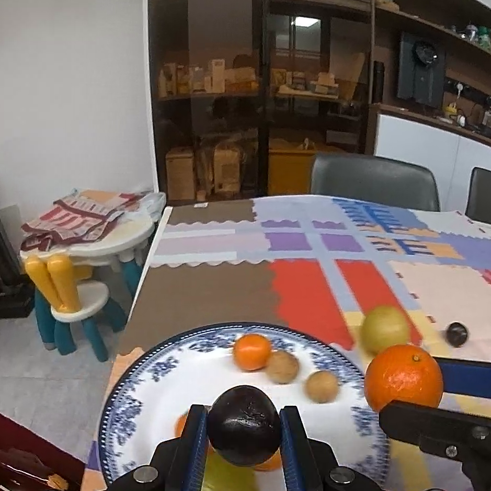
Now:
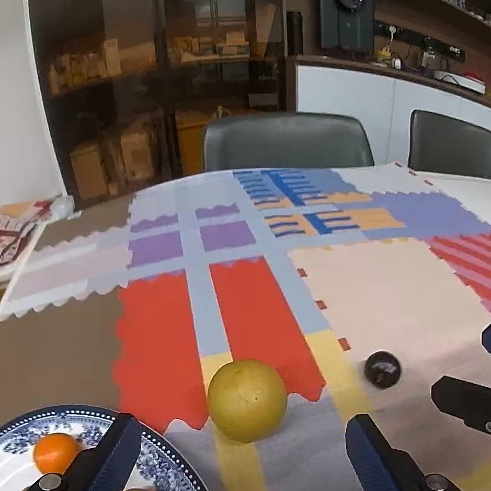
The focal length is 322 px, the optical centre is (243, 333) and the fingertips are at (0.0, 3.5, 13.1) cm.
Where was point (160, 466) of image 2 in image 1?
[332, 363]
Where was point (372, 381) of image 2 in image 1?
[450, 341]
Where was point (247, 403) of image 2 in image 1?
[393, 326]
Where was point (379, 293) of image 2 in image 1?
[450, 296]
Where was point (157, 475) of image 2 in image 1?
[330, 368]
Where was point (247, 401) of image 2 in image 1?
[393, 324]
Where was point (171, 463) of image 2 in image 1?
[341, 361]
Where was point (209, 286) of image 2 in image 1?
[338, 272]
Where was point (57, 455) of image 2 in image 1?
[260, 346]
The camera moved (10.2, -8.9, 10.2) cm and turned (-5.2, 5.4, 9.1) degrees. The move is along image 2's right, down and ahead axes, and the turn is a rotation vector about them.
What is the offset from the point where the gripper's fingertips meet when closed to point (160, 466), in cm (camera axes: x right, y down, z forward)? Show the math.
Match in image 1: (332, 363)
Lens distortion: too large to triangulate
Depth ≈ 17.7 cm
Right of the camera ≈ -5.0 cm
Down from the camera ≈ 7.9 cm
Offset = (right, down, depth) - fingertips = (-5.0, 7.9, 17.7) - (0.0, 3.5, 13.1) = (-5.0, 4.4, 4.6) cm
Between the fingers? no
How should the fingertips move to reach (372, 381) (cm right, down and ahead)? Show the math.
Match in image 1: (450, 341)
Lens distortion: too large to triangulate
Depth ≈ 21.6 cm
Right of the camera ≈ 9.3 cm
Down from the camera ≈ 3.5 cm
Offset = (right, down, depth) - fingertips = (9.3, 3.5, 21.6) - (0.0, 3.5, 13.1) = (9.3, 0.0, 8.5) cm
Between the fingers? no
